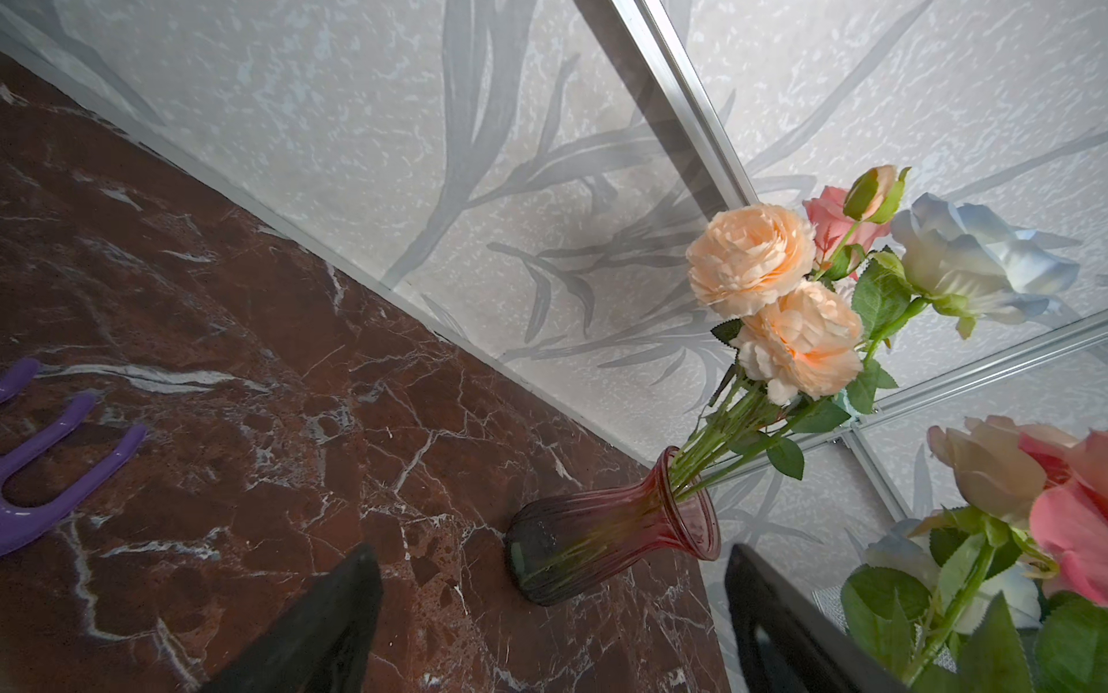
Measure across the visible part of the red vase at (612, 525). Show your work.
Physical span ≈ 22.9 cm
Endpoints: (506, 555), (710, 498)
Apparent span = √((710 - 506)² + (555 - 498)²) = 212 px
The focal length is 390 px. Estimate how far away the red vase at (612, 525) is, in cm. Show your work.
Depth = focal length · physical span / apparent span = 390 · 22.9 / 212 = 42.1 cm
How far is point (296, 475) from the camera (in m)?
0.320
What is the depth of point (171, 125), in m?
0.373
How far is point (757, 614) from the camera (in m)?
0.080
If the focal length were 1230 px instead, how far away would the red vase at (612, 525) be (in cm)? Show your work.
Depth = focal length · physical span / apparent span = 1230 · 22.9 / 212 = 132.9 cm
